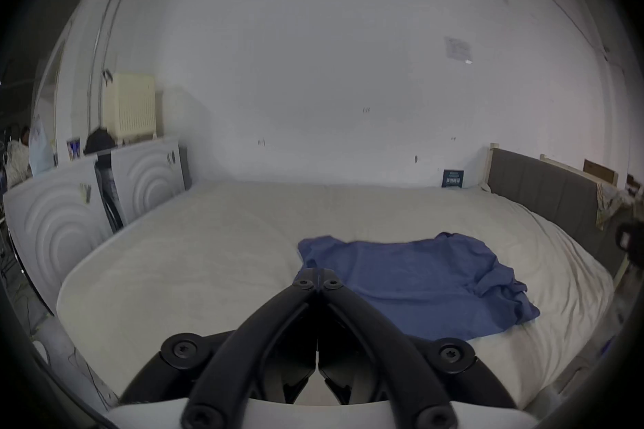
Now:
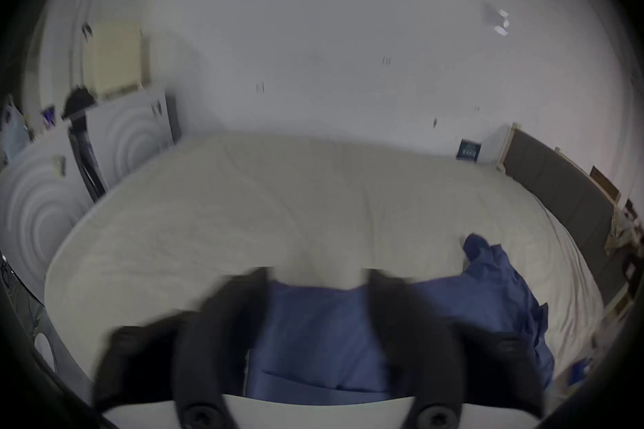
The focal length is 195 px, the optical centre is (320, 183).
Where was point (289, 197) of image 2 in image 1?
[288, 228]
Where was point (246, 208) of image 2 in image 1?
[253, 236]
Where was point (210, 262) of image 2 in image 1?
[224, 273]
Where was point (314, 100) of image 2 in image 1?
[308, 151]
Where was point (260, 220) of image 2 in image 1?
[264, 244]
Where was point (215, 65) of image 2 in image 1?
[222, 121]
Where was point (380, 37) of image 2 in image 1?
[359, 90]
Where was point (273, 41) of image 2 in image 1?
[270, 101]
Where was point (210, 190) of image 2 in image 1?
[222, 224]
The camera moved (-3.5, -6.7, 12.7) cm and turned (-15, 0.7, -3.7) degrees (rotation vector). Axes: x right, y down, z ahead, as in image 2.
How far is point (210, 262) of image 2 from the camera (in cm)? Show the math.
Same point in image 1: (224, 273)
Lens distortion: too large to triangulate
Depth ≈ 34.0 cm
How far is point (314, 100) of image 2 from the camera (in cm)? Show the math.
Same point in image 1: (308, 151)
Lens distortion: small
With the camera's turn undone = (308, 151) rotated by (15, -0.7, 3.7) degrees = (309, 94)
Parallax in y = 94 − 100 = -6 px, too small to triangulate
Depth ≈ 96.2 cm
